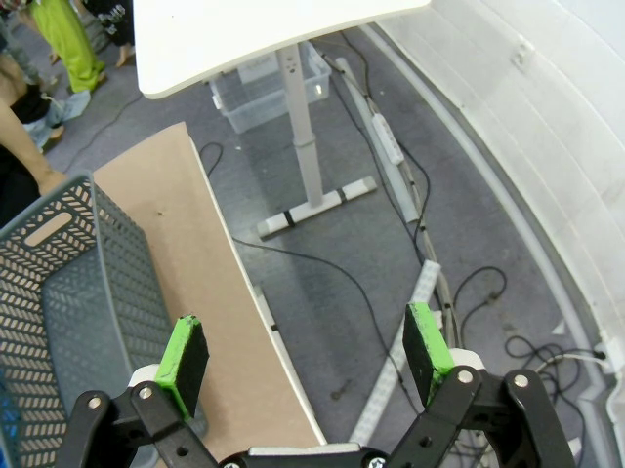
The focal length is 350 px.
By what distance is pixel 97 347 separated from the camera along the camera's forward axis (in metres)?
0.373

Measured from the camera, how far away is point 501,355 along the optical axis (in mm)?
1127

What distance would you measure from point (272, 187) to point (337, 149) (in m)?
0.327

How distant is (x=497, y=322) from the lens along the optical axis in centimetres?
117.5

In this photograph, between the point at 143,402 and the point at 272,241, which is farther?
the point at 272,241

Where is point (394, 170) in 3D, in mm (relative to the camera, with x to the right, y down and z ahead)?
(341, -312, 1433)

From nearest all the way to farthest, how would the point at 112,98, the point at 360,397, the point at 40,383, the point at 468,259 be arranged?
the point at 40,383, the point at 360,397, the point at 468,259, the point at 112,98

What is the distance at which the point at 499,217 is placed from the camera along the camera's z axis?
1.321 metres

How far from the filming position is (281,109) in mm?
1554

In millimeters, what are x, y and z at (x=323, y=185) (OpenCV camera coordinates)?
(47, -243, 1447)

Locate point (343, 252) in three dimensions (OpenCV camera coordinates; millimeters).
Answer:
(117, 27, 1335)

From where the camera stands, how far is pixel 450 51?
4.154 ft

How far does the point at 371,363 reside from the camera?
117.5 centimetres

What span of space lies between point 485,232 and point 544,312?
1.326 ft

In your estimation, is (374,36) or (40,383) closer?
(40,383)

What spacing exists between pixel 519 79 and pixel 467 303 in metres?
0.831

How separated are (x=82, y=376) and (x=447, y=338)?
1.106 m

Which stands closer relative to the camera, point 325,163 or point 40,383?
point 40,383

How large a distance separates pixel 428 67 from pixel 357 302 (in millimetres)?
1162

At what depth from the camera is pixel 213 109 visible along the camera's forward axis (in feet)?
5.482

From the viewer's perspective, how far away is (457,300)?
122.3cm

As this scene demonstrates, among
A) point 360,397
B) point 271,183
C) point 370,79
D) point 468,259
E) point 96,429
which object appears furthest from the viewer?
point 370,79

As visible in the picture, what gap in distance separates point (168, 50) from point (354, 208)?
0.961m
